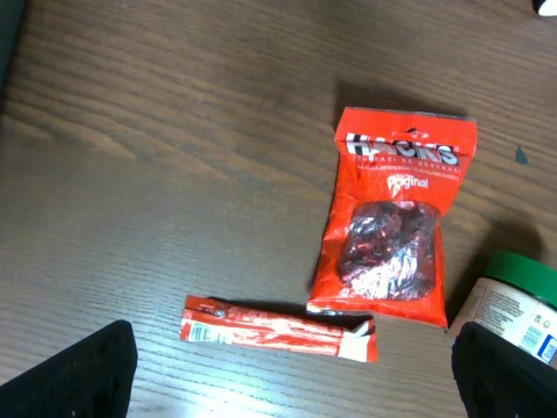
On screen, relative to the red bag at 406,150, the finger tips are lower.
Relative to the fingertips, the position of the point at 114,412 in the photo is lower.
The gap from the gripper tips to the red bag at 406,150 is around 8.5 inches.
